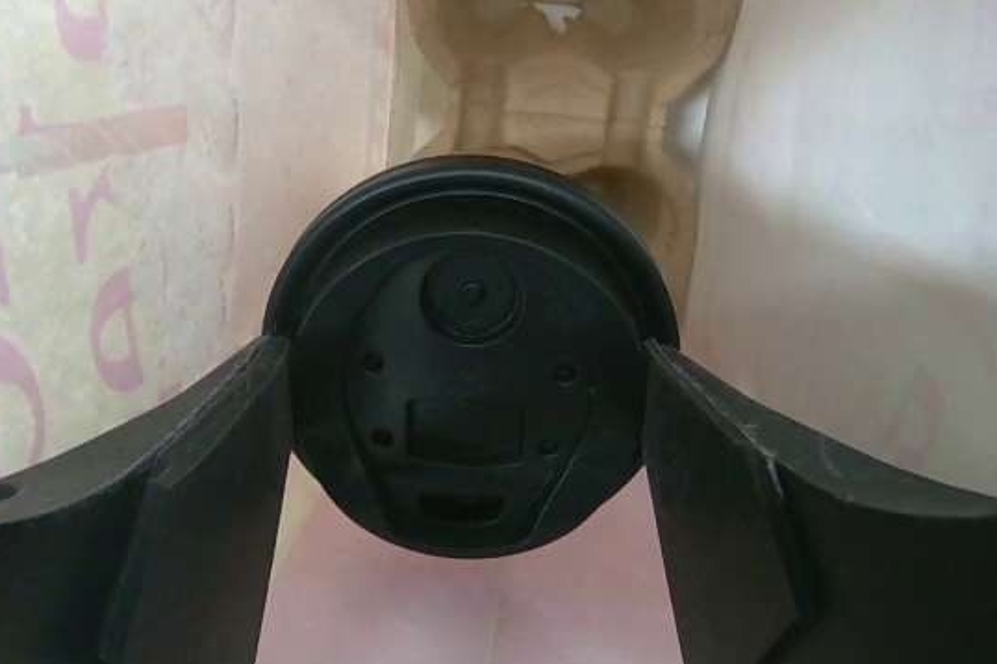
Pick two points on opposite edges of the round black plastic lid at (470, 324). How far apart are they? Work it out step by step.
True size ≈ 8.3 cm
Endpoints: (431, 160), (525, 550)
Apparent size = sqrt((525 - 431)^2 + (550 - 160)^2) = 401 px
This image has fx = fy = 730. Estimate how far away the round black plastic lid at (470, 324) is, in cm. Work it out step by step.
Depth = focal length * true size / apparent size = 730 * 8.3 / 401 = 15.1 cm
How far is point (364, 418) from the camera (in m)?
0.147
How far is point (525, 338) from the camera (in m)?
0.141
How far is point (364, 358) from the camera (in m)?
0.143
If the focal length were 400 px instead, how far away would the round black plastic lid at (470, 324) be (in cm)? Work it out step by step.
Depth = focal length * true size / apparent size = 400 * 8.3 / 401 = 8.3 cm
